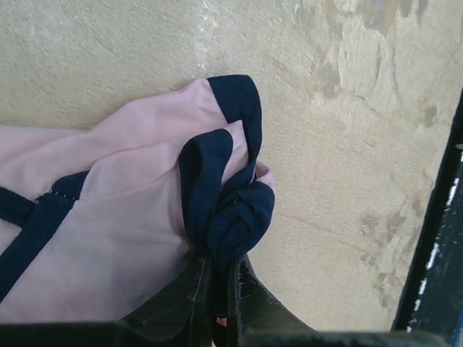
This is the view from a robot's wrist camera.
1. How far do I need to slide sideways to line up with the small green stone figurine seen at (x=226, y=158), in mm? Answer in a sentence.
I can't tell, because I don't see any small green stone figurine.
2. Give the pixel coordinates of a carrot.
I don't see a carrot.
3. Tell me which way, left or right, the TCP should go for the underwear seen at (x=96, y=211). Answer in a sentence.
With the gripper as reference, the underwear seen at (x=96, y=211) sits to the left.
